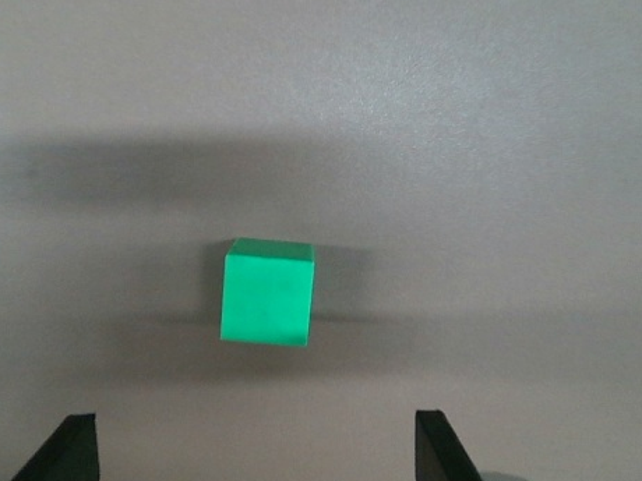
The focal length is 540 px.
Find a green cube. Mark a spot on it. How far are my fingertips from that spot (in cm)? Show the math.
Where the fingertips would meet: pixel (256, 421), depth ≈ 16.4 cm
Green cube: pixel (268, 275), depth ≈ 21.6 cm
Ahead = object depth − fingertip depth = 21.6 − 16.4 = 5.2 cm
Right of the fingertips ≈ 0.1 cm
Down from the fingertips ≈ -4.0 cm
Total distance = √(ahead² + right² + down²) = √(5.2² + 0.1² + (-4.0)²) = 6.6 cm
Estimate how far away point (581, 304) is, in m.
0.245
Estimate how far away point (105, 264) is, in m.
0.248
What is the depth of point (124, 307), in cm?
25.1
